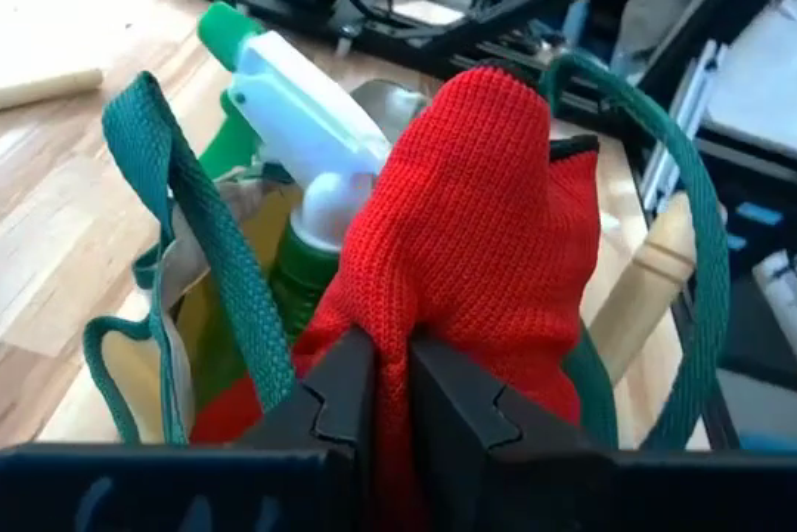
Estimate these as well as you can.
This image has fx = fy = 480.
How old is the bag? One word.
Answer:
Unknown
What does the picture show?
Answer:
A gripper holds a red knitted item over a bag with green straps, with a spray bottle and wooden handles nearby on a wood surface.
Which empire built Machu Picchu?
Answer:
The Inca Empire
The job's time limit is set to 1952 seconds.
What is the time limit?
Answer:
The time limit is 1952 seconds.
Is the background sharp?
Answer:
No, the background looks rather blurry.
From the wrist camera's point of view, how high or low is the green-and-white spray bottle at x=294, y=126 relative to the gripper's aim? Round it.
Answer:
up by 0.05 m
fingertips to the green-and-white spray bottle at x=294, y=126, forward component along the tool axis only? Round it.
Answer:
roughly 0.06 m
